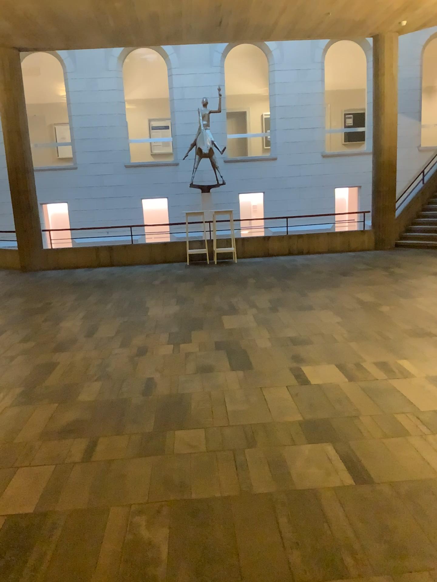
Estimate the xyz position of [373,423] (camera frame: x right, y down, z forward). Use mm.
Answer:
(1019, 906, 3162)

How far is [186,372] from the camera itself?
425 cm

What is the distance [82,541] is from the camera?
2213 mm

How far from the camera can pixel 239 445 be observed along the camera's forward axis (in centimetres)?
298

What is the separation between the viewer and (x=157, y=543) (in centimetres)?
217

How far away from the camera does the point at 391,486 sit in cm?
250

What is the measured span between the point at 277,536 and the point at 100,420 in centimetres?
165

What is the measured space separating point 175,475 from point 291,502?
67cm

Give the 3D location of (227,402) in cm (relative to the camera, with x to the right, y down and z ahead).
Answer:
(8, 88, 362)

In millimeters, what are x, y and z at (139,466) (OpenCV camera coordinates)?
(-456, 1052, 2799)

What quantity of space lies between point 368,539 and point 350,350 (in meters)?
2.57

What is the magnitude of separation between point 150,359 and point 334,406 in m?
1.91

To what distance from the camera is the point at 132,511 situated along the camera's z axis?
2.40m

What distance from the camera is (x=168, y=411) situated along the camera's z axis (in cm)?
350

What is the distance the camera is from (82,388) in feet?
13.0

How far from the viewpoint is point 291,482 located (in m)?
2.58
